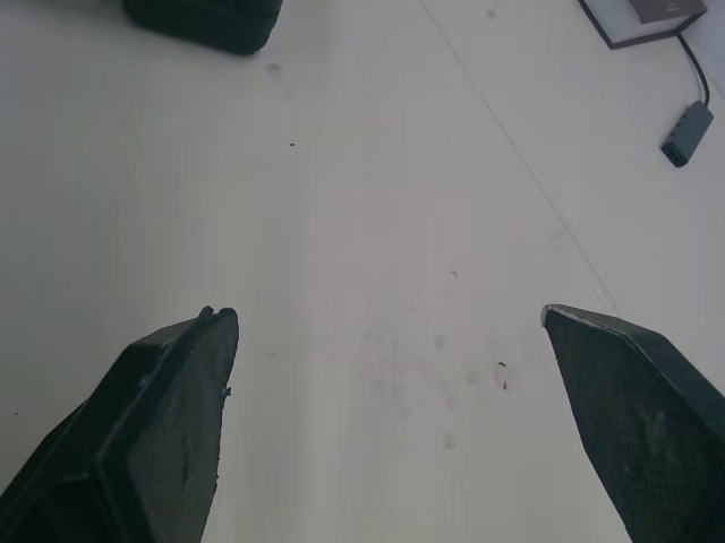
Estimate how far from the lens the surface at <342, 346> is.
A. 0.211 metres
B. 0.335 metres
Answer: A
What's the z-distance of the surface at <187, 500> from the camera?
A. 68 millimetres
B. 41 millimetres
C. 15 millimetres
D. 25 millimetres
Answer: A
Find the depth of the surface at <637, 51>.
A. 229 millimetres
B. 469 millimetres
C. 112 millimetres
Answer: B
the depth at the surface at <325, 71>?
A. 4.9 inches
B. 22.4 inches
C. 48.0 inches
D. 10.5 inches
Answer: D
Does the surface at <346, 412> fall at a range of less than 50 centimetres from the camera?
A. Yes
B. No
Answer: A
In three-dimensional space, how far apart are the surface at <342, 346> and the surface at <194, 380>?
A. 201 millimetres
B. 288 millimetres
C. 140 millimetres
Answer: C
